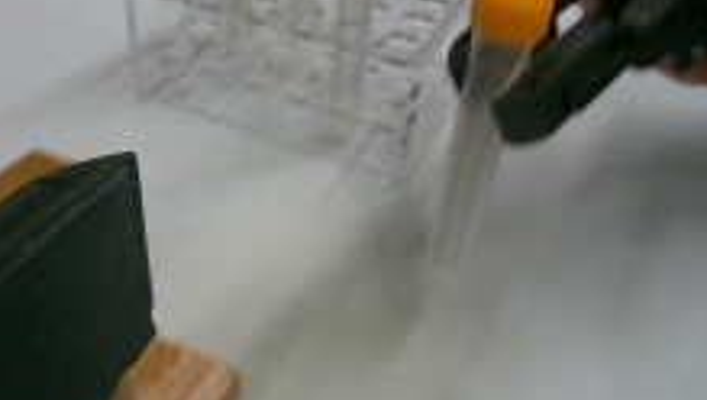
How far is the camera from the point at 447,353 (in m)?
0.28

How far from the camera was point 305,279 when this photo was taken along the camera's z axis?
30.0cm

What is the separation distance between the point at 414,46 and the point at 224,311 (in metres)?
0.14

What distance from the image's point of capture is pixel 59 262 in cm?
7.0

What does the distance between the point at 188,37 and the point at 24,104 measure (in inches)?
3.81

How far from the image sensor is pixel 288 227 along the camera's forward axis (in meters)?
0.32

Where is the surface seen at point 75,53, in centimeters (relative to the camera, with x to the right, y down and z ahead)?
(-16.0, -8.6, 41.7)

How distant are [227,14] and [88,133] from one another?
95mm

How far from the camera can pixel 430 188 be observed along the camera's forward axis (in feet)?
1.15

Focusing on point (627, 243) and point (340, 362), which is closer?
point (340, 362)

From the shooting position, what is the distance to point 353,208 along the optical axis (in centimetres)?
33.4

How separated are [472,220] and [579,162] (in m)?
0.17

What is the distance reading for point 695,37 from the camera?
18.8 cm

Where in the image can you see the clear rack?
(285, 66)

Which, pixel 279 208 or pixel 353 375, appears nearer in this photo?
pixel 353 375

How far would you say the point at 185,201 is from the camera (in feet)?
1.08

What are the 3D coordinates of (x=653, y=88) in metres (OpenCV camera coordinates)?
(0.199, -0.074, 0.444)

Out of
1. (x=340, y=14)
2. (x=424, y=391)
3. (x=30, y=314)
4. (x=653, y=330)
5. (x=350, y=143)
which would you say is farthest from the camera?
(x=350, y=143)
